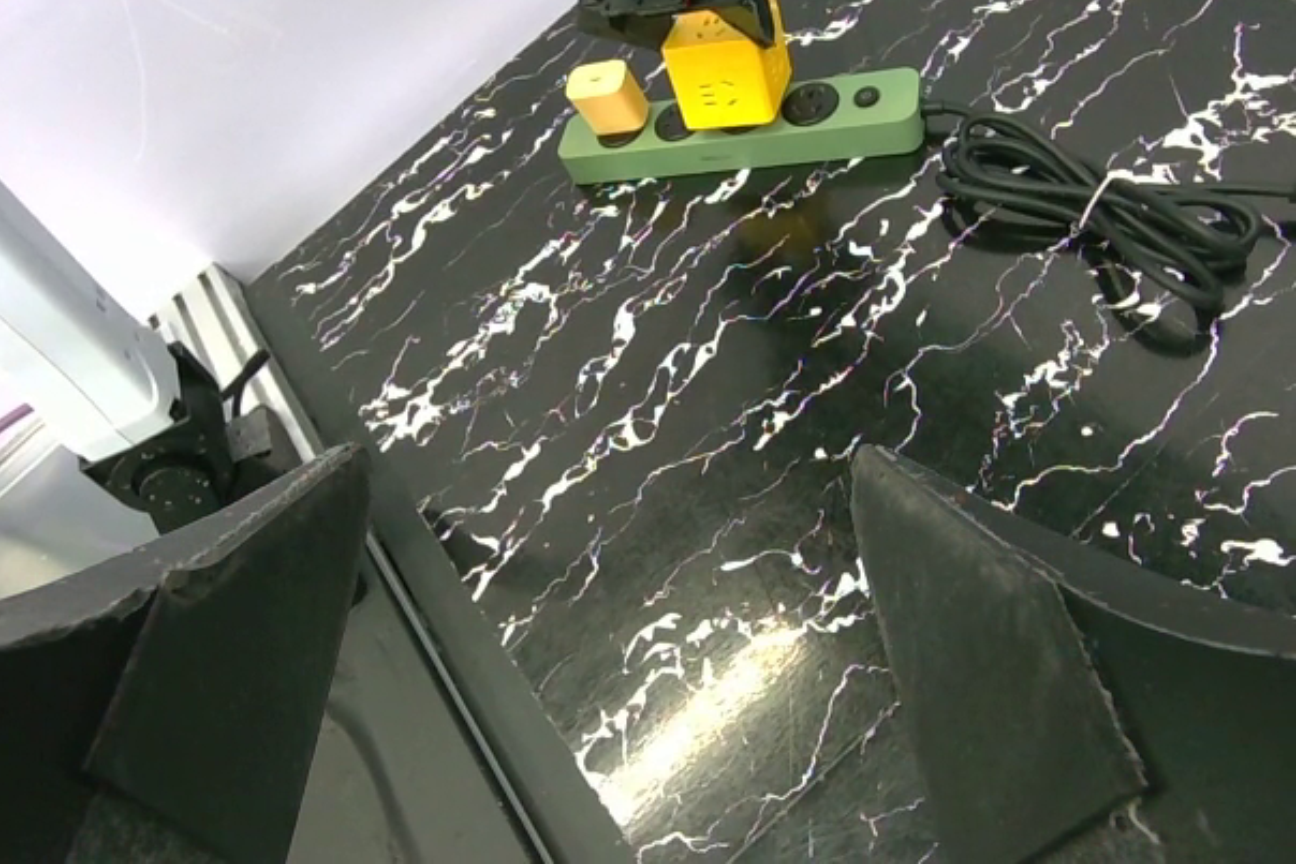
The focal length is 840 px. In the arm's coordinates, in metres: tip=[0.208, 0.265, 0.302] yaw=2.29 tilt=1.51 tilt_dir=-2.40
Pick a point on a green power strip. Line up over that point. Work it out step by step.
Green power strip: pixel (874, 123)
Spot straight below the gripper: (870, 759)
Error right in the image ≈ 0.072 m
Error up in the image ≈ 0.341 m
Image right, in the arm's axes = (cos(yaw), sin(yaw)) = (cos(2.29), sin(2.29)) = (-0.659, 0.752)
Image up, in the arm's axes = (-sin(yaw), cos(yaw)) = (-0.752, -0.659)
Move = error right · image right + error up · image up = 0.072 · (-0.659, 0.752) + 0.341 · (-0.752, -0.659) = (-0.304, -0.171) m
New position = tip + move = (0.208, 0.265) + (-0.304, -0.171) = (-0.096, 0.094) m
Distance to move = √((-0.304)² + (-0.171)²) = 0.349 m
Lined up already (within 0.02 m)? 0.349 ≥ 0.02, so no
